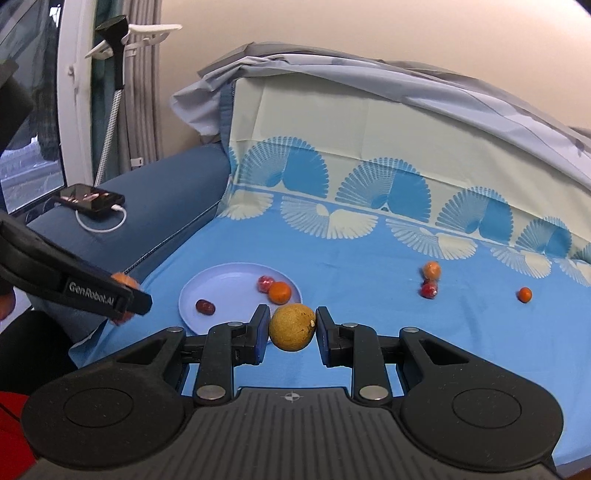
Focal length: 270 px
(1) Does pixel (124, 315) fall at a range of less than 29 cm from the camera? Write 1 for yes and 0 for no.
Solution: 1
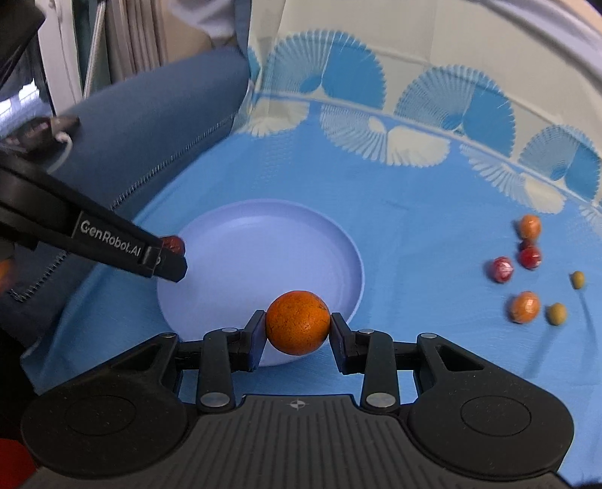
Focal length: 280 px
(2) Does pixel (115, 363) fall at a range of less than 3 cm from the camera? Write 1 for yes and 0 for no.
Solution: 0
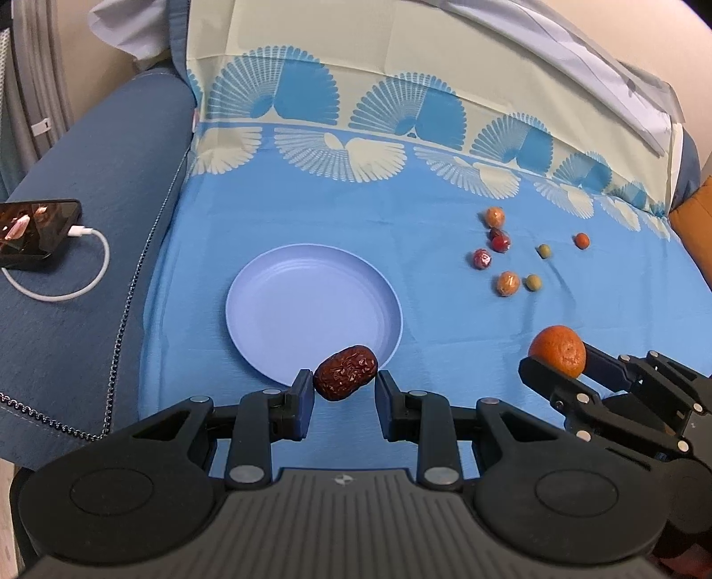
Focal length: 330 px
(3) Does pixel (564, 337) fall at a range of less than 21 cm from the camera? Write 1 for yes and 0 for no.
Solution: 1
